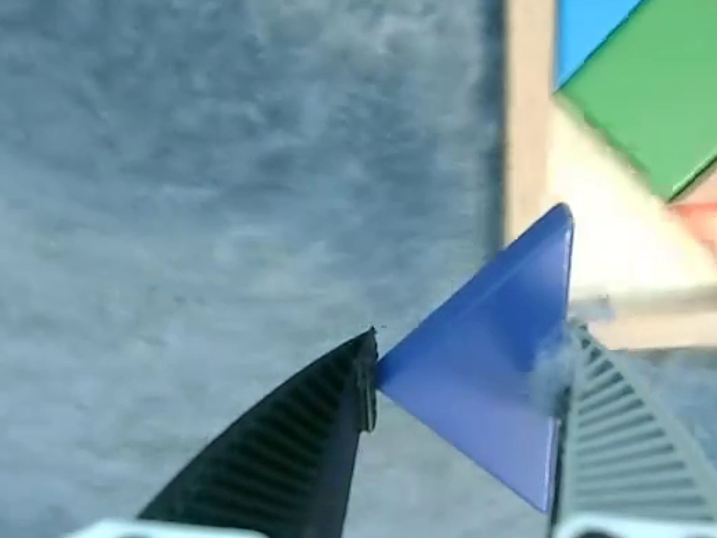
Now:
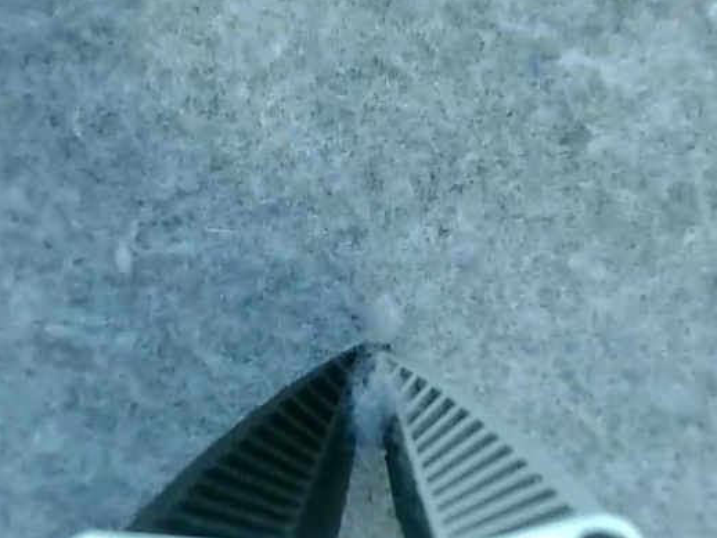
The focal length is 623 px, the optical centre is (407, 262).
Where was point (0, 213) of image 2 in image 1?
out of view
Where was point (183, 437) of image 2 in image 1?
[18, 483]
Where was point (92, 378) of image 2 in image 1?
out of view
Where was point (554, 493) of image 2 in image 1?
on the gripper
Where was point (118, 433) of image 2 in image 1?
out of view
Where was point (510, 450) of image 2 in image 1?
on the gripper
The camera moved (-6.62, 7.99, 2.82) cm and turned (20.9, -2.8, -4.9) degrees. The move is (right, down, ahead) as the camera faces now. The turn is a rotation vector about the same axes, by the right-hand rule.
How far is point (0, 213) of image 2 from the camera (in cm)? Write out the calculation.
In image 1: out of view, so can't triangulate
Depth ≈ 12.7 cm
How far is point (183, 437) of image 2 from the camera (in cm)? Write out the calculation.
In image 1: (18, 483)
Lens distortion: small
Without the rotation = (18, 483) rotated by (-20.9, 2.8, 4.9) degrees = (-50, 734)
Parallax in y = 734 - 437 = 297 px
Pixels from centre = 734 - 262 = 472 px
Depth = (focal length × move down - pixels from centre × move ahead) / parallax = (623 × 7.99 - 472 × 2.82) / 297 = (4977.77 - 1331.04) / 297 = 3646.73 / 297 = 12.3 cm
